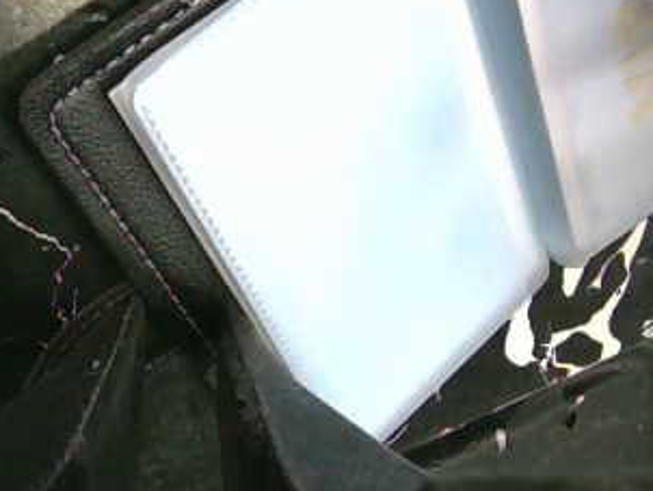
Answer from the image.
Measured from the camera, the farther of the surface at (x=483, y=226) and the surface at (x=63, y=210) is the surface at (x=483, y=226).
Of the surface at (x=647, y=481) and the surface at (x=197, y=68), the more remote from the camera is the surface at (x=197, y=68).
The camera depth at the surface at (x=494, y=165) is 16.4 cm.
In this photo, of the surface at (x=158, y=74) and the surface at (x=357, y=455), the one closer to the camera is the surface at (x=357, y=455).
Measured point to point, the surface at (x=158, y=74) and the surface at (x=197, y=68) are 0.6 cm apart.
